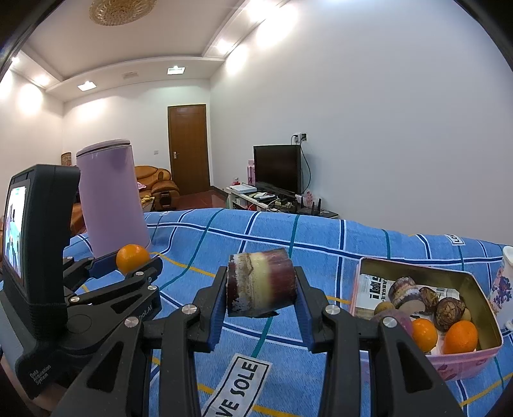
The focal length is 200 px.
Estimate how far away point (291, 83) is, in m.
1.613
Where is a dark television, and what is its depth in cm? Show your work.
Pixel: (276, 162)
Edge pixels: (276, 145), (278, 192)
Size in the image = sqrt((278 - 276)^2 + (192 - 145)^2) = 47 px
True size: about 47.8 cm
Distance = focal length * true size / size in the image = 200 * 47.8 / 47 = 203.4 cm
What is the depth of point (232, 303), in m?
0.093
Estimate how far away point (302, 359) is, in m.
0.152
